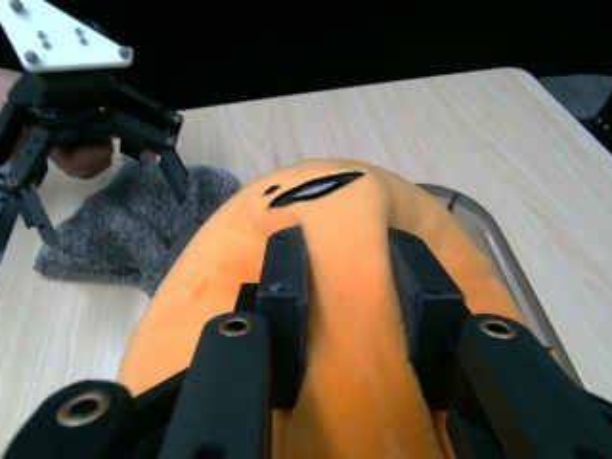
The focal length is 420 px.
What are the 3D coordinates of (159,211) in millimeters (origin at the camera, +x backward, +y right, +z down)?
(-358, -127, -16)

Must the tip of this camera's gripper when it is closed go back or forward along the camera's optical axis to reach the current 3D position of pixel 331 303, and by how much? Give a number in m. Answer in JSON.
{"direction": "back", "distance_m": 0.026}

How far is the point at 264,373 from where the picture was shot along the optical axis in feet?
0.193

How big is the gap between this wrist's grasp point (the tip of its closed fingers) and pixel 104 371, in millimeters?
261

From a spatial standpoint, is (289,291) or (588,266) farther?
(588,266)

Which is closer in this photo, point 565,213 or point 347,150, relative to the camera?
point 565,213

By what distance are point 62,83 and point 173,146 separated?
8.2 centimetres

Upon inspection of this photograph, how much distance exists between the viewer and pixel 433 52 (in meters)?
1.201

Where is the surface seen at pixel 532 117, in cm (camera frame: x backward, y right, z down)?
(-47.6, 25.9, -12.8)

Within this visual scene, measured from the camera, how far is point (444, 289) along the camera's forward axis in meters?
0.077

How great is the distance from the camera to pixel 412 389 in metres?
0.077

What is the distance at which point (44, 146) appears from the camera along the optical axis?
0.281m

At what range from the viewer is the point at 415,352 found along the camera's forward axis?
79mm

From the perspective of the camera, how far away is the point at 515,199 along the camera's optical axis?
1.294 feet

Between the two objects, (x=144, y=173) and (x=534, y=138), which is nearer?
(x=144, y=173)

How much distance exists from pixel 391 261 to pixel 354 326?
0.019 m

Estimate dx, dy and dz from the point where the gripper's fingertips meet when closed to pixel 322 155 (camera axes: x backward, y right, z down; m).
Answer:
(-0.332, 0.010, -0.085)

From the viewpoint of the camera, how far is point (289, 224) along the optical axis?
0.115 m

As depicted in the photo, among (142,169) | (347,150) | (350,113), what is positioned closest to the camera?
(142,169)

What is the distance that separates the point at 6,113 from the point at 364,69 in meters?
1.044

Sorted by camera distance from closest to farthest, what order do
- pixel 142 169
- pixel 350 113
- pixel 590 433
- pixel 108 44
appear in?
1. pixel 590 433
2. pixel 108 44
3. pixel 142 169
4. pixel 350 113

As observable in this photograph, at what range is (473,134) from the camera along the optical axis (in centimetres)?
45.9

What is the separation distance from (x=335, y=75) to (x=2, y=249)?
3.613ft

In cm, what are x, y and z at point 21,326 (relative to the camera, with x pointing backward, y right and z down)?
(-32.6, -22.6, 7.7)

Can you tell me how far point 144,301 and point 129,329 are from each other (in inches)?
1.03

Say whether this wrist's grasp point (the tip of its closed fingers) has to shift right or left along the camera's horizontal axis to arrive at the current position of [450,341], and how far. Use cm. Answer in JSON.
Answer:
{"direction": "right", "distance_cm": 1.9}

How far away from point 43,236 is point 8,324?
11.7 cm
